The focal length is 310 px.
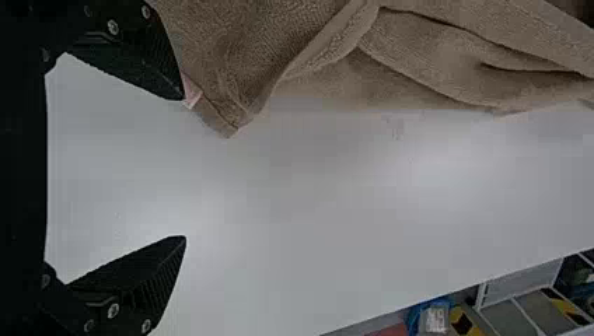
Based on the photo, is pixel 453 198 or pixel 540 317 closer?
pixel 453 198

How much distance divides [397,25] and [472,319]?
2.22 meters

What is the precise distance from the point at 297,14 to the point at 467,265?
0.41 m

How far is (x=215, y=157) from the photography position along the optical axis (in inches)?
10.68

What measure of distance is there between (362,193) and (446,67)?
0.483ft

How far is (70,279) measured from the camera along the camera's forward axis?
0.961 feet

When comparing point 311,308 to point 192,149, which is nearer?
point 192,149

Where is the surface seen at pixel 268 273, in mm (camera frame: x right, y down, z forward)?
(-39, 125, 353)

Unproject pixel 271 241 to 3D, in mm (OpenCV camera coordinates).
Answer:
(-33, 82, 332)

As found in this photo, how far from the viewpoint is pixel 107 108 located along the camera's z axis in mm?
233

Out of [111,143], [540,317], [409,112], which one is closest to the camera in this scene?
[111,143]

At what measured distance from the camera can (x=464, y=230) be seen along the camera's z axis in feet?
1.32

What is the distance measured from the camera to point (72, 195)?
0.26m

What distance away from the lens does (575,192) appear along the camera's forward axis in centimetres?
42.3

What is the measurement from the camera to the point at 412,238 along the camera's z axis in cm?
38.4

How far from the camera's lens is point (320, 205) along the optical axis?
0.33 metres

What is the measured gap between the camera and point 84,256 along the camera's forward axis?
11.23 inches

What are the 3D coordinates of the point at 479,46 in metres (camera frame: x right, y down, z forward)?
(0.155, -0.104, 0.262)

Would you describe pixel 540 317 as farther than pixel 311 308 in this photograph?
Yes

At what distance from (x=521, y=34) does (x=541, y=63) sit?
0.152ft

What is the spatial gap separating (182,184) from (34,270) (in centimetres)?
17.6

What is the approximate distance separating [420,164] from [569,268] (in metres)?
2.42

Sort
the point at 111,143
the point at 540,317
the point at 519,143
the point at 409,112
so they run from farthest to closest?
the point at 540,317
the point at 519,143
the point at 409,112
the point at 111,143
